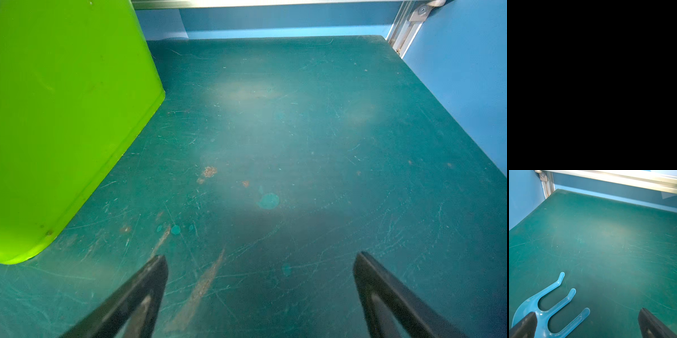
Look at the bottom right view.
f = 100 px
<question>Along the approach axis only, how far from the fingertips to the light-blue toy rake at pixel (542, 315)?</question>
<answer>~2.8 cm</answer>
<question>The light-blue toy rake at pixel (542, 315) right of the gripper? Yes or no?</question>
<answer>No</answer>
